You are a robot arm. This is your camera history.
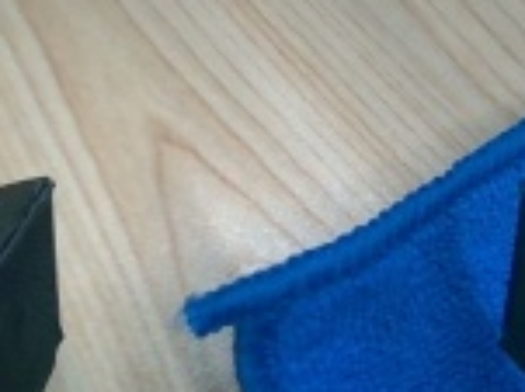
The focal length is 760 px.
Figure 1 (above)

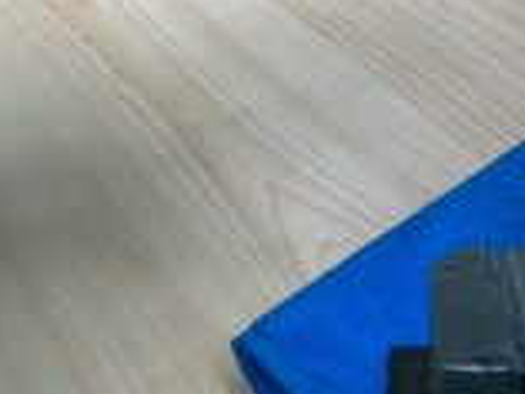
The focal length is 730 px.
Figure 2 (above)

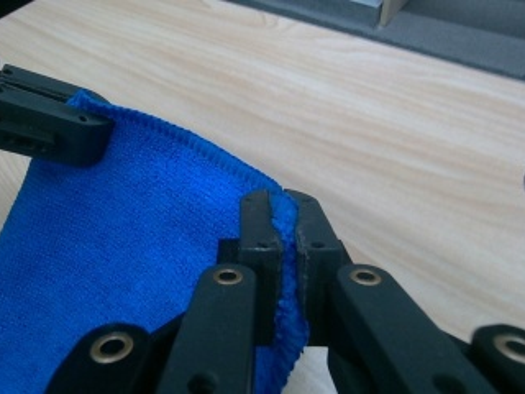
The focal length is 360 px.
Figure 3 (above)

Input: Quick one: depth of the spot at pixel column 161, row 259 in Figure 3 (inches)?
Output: 4.4 in.
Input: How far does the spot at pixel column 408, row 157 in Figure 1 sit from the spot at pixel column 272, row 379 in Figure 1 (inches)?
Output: 1.9 in.
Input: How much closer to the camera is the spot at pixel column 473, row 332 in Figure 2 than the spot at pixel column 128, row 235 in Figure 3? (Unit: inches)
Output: 1.4 in.
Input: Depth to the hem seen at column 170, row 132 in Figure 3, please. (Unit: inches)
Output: 4.6 in.
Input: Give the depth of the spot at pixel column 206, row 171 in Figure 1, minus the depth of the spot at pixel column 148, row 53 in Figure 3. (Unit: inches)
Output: -7.5 in.
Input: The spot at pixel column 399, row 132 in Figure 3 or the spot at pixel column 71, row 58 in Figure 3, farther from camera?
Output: The spot at pixel column 71, row 58 in Figure 3.
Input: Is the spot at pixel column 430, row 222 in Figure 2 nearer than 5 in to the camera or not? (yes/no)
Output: No.
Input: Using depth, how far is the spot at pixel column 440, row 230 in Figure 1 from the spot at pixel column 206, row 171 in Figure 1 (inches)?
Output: 1.6 in.
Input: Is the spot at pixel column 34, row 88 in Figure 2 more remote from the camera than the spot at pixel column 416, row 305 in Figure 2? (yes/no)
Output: Yes.
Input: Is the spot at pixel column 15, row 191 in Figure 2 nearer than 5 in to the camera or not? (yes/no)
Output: No.
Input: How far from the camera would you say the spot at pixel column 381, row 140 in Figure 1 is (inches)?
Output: 5.5 in.
